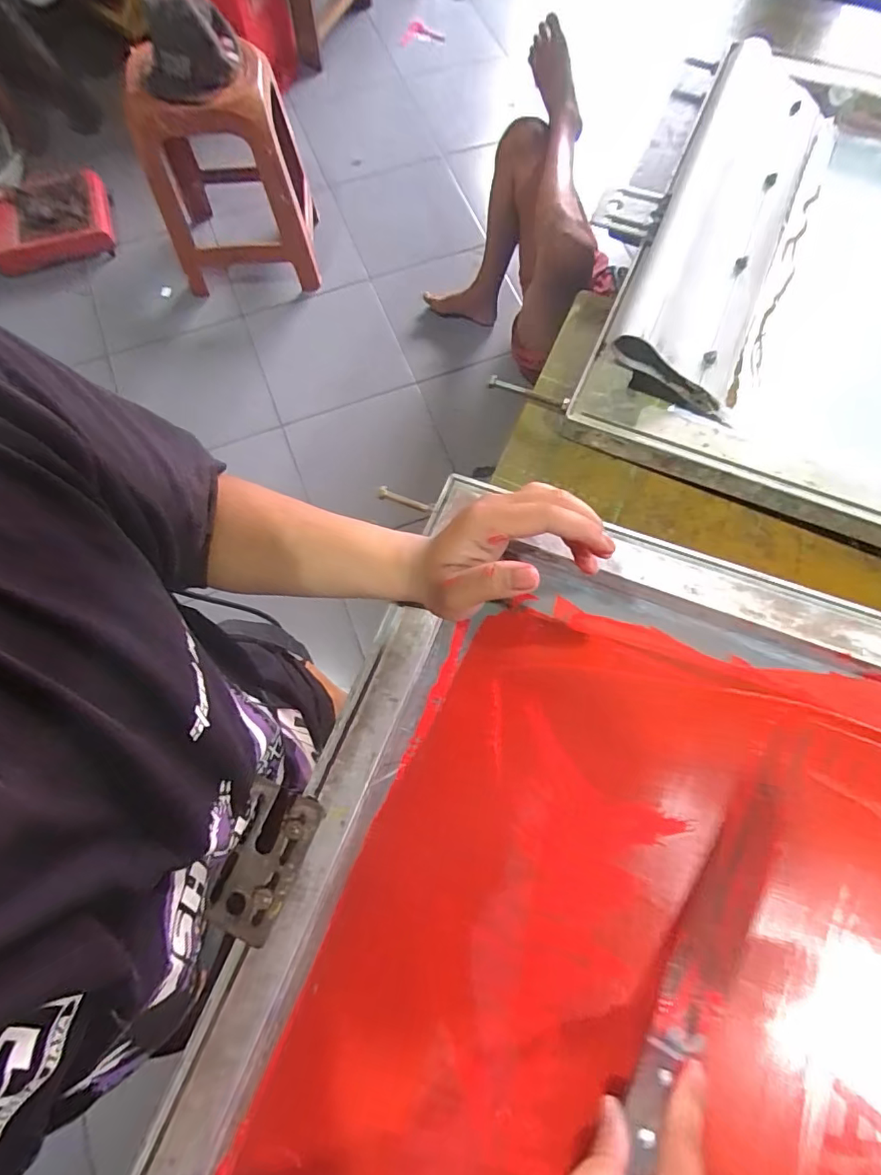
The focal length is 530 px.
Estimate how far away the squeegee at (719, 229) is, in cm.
43.6
